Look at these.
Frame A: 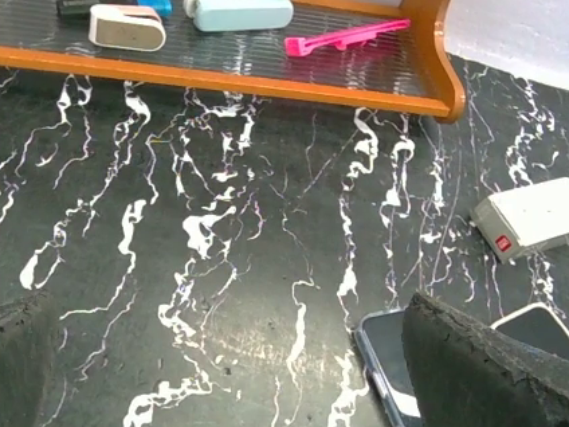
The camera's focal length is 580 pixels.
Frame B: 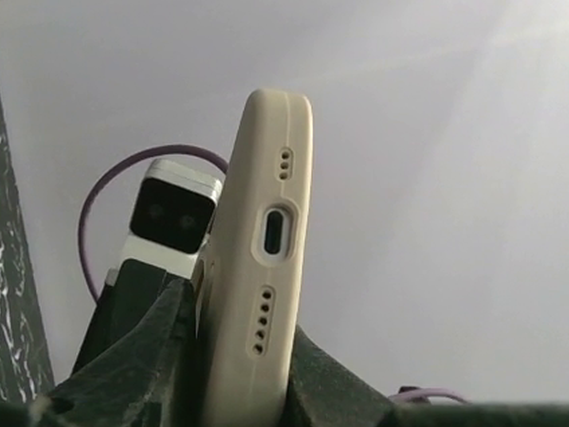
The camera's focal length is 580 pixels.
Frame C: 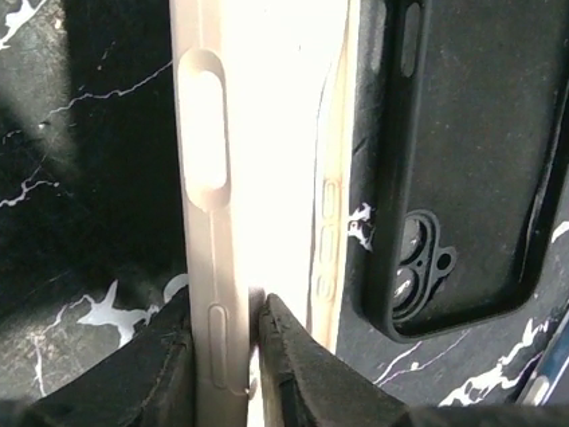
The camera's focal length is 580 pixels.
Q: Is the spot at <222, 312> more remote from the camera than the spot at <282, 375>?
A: Yes
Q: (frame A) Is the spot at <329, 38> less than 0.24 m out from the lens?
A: No
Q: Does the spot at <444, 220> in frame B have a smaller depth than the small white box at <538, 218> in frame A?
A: No
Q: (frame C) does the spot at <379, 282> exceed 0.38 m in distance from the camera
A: No
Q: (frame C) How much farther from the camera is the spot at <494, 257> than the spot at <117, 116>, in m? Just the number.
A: 0.080
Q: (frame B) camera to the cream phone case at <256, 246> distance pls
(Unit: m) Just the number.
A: 0.103
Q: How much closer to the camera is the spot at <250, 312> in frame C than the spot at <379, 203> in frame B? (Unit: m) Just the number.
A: 0.722
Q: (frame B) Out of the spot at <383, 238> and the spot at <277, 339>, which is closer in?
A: spot at <277, 339>
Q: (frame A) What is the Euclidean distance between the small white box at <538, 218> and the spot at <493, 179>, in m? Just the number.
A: 0.078
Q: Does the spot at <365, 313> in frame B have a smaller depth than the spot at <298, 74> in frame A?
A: No
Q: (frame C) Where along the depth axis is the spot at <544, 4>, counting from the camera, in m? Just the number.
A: 0.191
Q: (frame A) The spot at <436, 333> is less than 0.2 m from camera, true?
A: Yes
